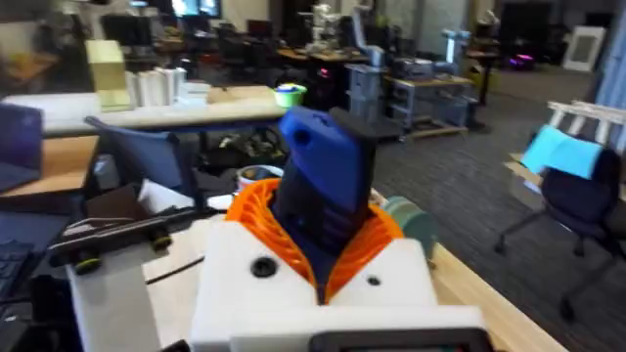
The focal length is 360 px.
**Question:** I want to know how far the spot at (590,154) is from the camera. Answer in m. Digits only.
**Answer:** 1.60

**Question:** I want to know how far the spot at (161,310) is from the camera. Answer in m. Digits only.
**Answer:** 0.62

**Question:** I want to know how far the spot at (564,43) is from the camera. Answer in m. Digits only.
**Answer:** 5.85

